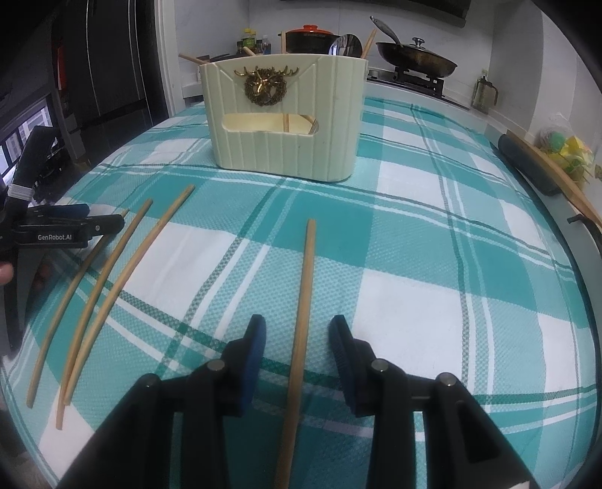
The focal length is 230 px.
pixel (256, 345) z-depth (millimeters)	95
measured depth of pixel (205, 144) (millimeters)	293
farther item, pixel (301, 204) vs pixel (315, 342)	pixel (301, 204)
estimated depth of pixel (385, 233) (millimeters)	172
